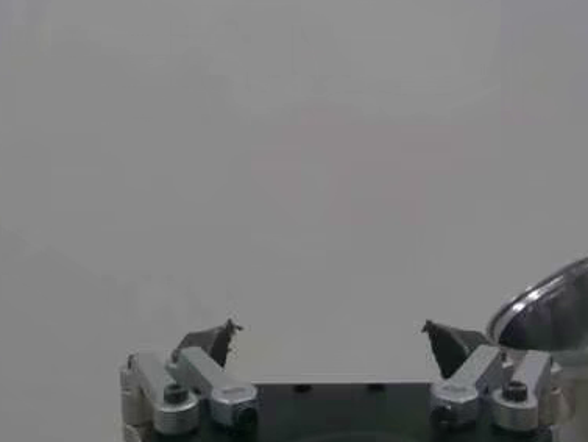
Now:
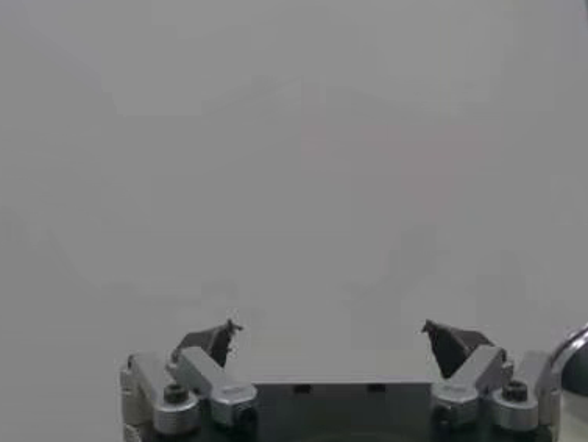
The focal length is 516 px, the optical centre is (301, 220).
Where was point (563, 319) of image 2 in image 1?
[508, 293]
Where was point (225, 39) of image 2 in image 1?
[168, 12]
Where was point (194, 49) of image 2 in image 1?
[135, 21]
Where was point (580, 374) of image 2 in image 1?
[520, 335]
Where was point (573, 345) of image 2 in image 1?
[513, 309]
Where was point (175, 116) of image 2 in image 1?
[116, 90]
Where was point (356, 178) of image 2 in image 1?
[304, 155]
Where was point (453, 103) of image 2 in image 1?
[399, 81]
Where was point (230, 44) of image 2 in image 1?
[173, 17]
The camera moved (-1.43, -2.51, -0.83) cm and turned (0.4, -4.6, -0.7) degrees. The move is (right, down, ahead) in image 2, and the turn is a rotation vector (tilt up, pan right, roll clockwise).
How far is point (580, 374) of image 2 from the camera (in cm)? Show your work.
Same point in image 1: (520, 335)
Lens distortion: small
Without the rotation = (520, 335) rotated by (-0.4, 4.6, 0.7) degrees = (570, 346)
Parallax in y = 346 - 374 = -28 px
Pixels from centre = 346 - 220 = 126 px
Depth = (focal length · move down - pixels from centre · move ahead) / parallax = (516 · (-2.51) - 126 · (-0.83)) / (-28) = (-1295.16 - (-104.58)) / (-28) = -1190.58 / (-28) = 42.5 cm
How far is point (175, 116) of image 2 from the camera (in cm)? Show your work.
Same point in image 1: (116, 90)
Lens distortion: small
Without the rotation = (116, 90) rotated by (-0.4, 4.6, 0.7) degrees = (163, 95)
Parallax in y = 95 - 116 = -21 px
Pixels from centre = 95 - 220 = -125 px
Depth = (focal length · move down - pixels from centre · move ahead) / parallax = (516 · (-2.51) - (-125) · (-0.83)) / (-21) = (-1295.16 - 103.75) / (-21) = -1398.91 / (-21) = 66.6 cm
